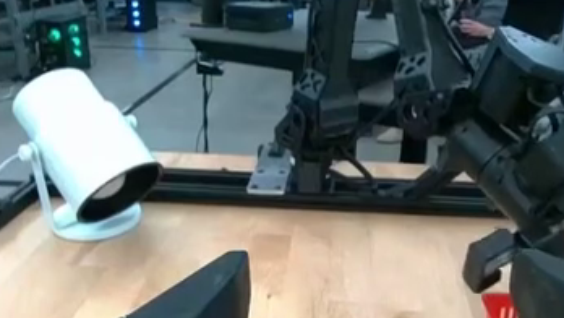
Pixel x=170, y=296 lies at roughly 8.5 centimeters from the camera.
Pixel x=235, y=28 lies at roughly 115.4 centimeters from the camera.
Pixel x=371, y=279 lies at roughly 54.8 centimeters from the camera.
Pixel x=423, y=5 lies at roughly 48.2 centimeters from the camera.
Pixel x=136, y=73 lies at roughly 434.6 centimeters from the camera.
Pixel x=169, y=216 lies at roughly 67.9 centimeters from the camera.
